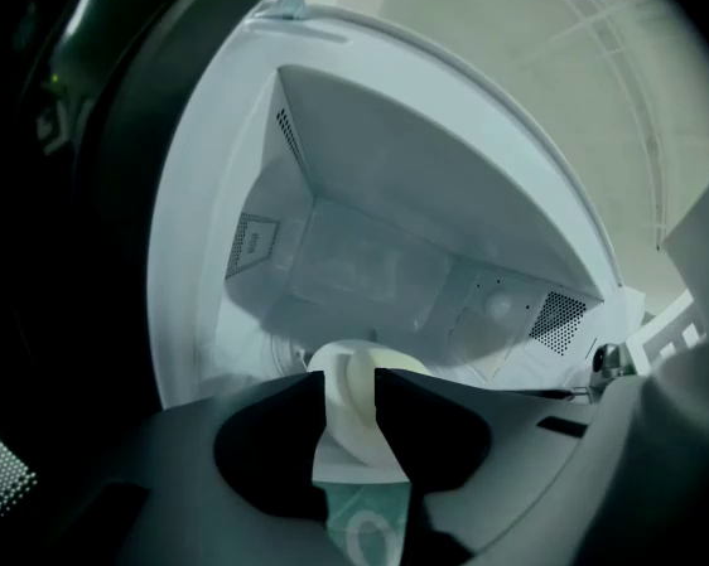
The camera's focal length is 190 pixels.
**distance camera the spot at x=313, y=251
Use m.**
Roughly 0.309 m.

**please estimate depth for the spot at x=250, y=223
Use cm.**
Roughly 14.3 cm.

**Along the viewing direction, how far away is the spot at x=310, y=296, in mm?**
Roughly 323 mm.

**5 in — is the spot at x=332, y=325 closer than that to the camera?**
No.

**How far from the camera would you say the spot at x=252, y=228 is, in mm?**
Roughly 152 mm.

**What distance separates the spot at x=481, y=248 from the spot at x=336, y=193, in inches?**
Roughly 8.2 in.

